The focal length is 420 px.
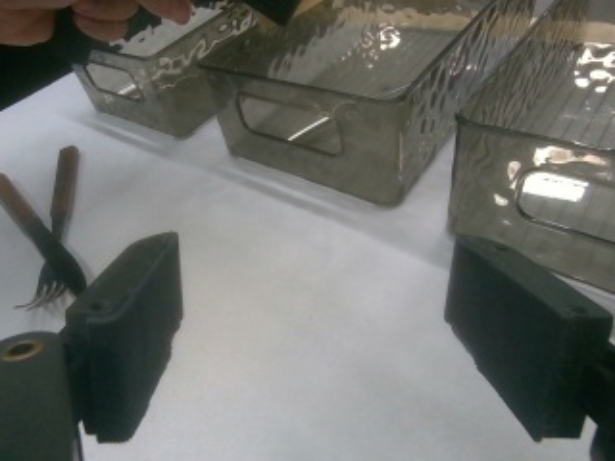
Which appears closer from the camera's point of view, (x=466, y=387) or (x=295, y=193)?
(x=466, y=387)

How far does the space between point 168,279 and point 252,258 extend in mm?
168

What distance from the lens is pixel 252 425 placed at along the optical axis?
18.7 cm

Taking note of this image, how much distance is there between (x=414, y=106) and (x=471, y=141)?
45mm

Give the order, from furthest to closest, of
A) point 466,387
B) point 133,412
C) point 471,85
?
point 471,85 → point 466,387 → point 133,412

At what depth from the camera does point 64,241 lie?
29.2 centimetres

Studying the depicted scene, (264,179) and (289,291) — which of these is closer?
(289,291)

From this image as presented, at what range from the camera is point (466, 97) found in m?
0.303

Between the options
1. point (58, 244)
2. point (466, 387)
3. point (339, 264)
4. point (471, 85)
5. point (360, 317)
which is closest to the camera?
point (466, 387)

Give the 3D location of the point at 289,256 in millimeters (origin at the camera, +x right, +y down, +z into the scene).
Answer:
(-11, 16, 254)

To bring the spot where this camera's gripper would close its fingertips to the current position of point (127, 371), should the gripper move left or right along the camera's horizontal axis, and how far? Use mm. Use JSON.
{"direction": "left", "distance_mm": 30}

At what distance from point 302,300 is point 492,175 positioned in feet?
0.374

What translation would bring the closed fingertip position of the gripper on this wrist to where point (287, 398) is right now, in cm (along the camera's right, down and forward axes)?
(-1.0, 7.2, 8.1)

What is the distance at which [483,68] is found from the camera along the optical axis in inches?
12.34

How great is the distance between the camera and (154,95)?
1.107 feet

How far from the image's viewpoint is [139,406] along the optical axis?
0.073m

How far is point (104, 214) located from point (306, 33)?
0.764 feet

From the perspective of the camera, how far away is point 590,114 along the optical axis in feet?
1.012

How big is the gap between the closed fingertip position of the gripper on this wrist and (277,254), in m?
0.146

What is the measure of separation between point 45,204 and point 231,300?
202 millimetres

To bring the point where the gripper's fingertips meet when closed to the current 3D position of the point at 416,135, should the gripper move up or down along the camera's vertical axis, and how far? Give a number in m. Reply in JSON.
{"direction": "up", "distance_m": 0.062}

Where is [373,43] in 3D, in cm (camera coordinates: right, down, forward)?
(6.8, -19.3, 43.6)

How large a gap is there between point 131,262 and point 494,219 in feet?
0.626

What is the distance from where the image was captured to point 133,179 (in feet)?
1.093

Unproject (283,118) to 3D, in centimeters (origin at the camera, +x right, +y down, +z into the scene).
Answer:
(-1.8, -8.4, 31.2)

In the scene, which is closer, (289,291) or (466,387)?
(466,387)

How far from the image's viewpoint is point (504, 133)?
0.609ft
